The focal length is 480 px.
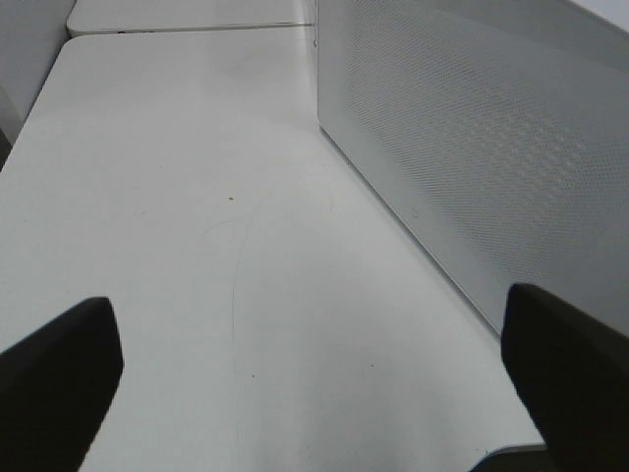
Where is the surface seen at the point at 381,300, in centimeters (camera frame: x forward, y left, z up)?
(41.3, -5.9, -7.3)

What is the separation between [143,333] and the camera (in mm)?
399

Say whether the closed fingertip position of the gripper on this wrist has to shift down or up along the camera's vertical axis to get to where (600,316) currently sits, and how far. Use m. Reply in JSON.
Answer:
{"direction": "down", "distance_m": 0.026}

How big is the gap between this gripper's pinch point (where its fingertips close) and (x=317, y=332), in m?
0.282

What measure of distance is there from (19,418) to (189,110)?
53.8 cm

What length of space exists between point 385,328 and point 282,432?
113 millimetres

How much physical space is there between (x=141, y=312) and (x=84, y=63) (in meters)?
0.411

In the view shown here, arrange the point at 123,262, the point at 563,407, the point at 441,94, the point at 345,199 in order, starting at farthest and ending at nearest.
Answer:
1. the point at 345,199
2. the point at 123,262
3. the point at 441,94
4. the point at 563,407

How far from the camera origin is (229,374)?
1.230 feet

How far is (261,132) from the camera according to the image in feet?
1.831

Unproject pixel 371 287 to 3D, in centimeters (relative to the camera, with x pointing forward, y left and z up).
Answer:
(42.1, -5.2, -6.4)

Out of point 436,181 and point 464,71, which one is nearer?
point 464,71

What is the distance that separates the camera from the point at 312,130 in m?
0.559

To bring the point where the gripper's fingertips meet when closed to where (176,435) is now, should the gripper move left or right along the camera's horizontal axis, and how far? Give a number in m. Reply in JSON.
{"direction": "left", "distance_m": 0.097}

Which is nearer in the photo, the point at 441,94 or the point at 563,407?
the point at 563,407

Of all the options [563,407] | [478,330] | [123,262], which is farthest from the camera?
[123,262]

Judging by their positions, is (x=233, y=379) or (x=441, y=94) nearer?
(x=441, y=94)

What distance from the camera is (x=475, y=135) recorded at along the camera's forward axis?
1.032ft

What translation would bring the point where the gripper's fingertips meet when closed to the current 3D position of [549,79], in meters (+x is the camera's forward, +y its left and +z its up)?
(0.126, -0.120, 0.100)

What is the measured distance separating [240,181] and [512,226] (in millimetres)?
285

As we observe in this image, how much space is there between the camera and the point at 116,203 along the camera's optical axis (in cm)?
49.3

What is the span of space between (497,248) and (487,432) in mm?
130

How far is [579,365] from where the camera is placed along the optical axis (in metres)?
0.092

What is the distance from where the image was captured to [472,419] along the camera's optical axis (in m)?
0.349

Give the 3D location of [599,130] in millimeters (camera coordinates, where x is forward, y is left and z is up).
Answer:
(233, -136, 40)

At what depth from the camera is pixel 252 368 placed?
14.85 inches

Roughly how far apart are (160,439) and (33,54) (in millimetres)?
512
